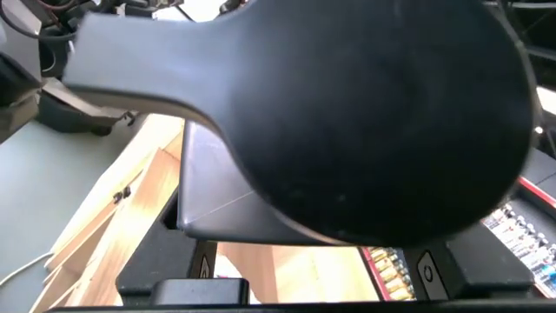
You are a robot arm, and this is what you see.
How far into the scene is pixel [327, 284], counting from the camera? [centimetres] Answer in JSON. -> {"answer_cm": 49.4}
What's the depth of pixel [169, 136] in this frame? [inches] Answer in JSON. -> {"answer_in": 33.1}
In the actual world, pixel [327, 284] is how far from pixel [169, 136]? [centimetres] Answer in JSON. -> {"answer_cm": 60.3}
